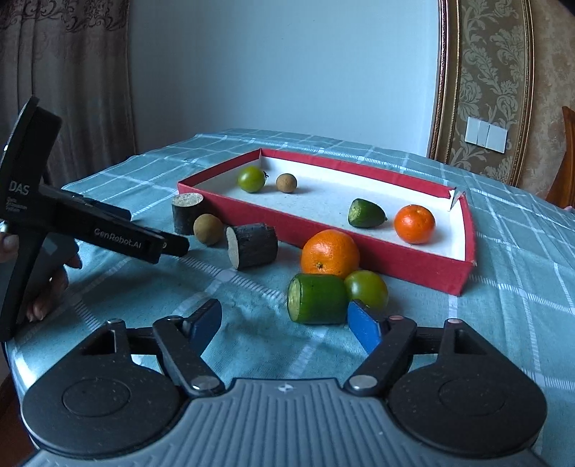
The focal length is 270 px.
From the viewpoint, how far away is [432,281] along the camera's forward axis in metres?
0.195

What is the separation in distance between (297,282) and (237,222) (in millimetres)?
125

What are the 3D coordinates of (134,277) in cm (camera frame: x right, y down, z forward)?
(-12.8, 3.3, 20.2)

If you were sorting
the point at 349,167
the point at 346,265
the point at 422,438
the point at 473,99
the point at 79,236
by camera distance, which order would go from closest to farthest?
the point at 422,438 → the point at 79,236 → the point at 346,265 → the point at 349,167 → the point at 473,99

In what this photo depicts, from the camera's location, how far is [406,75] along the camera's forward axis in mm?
713

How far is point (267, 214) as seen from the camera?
24.1cm

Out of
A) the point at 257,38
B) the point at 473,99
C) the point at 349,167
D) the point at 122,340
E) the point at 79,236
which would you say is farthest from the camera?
the point at 257,38

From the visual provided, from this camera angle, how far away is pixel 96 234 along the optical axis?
0.139 m

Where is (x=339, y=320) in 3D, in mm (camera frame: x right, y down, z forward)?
(34, 51, 162)

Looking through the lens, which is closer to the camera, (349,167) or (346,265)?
(346,265)

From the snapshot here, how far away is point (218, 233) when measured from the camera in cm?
24.2

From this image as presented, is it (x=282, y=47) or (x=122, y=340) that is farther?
(x=282, y=47)

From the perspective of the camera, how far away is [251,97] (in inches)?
34.73

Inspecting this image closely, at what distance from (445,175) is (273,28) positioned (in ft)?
2.474

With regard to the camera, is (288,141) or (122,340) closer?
(122,340)

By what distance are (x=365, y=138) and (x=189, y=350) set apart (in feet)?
3.070

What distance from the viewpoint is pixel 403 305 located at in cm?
18.5

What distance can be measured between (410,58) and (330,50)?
0.903 ft

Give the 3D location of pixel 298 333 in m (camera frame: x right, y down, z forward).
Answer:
(0.008, 0.060, 0.164)

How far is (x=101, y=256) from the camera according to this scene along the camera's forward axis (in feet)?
0.730

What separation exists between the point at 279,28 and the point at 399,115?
52.2cm

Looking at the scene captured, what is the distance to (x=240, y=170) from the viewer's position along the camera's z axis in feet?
1.279

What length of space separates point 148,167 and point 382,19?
0.852 metres
